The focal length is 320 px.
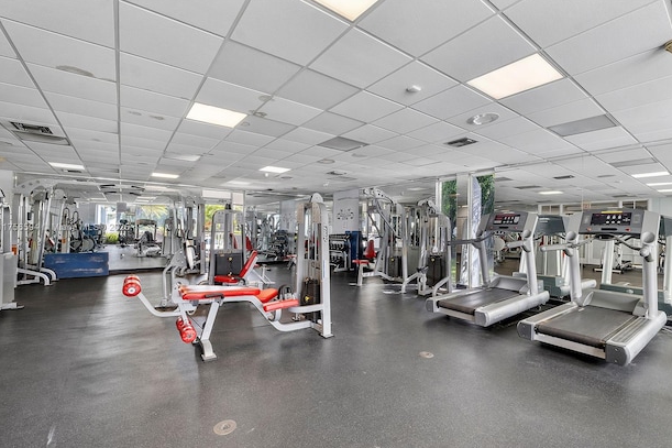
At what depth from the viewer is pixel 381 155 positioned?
6.02 m

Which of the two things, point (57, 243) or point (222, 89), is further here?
point (57, 243)

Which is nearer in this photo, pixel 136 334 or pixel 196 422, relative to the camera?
pixel 196 422

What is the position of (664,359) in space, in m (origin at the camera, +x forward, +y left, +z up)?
(3.29, -3.43, -1.41)

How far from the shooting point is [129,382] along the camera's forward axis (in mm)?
2724

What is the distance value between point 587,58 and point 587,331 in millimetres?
2594

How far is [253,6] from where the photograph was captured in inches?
82.7

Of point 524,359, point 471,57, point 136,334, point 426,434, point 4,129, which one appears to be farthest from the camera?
point 4,129

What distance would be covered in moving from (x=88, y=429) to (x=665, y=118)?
6.23m

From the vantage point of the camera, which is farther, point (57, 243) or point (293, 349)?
point (57, 243)

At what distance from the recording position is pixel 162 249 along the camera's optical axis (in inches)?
498

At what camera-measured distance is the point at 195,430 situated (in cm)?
207

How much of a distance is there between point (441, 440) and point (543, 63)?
3011 mm

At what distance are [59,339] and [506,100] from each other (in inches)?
223

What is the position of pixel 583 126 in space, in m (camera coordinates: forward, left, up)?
(4.11, -3.19, 1.26)

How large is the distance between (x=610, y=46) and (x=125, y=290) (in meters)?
4.32

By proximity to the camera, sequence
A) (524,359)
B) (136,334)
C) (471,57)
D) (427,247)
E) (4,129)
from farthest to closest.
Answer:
(427,247)
(4,129)
(136,334)
(524,359)
(471,57)

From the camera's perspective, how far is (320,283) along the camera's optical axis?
158 inches

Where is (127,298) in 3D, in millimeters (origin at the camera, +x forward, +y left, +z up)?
(5845, 3762, -1353)

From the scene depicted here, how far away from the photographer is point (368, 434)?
80.3 inches

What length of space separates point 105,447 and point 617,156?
295 inches

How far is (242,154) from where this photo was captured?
20.3 feet

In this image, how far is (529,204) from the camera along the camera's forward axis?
1288 centimetres
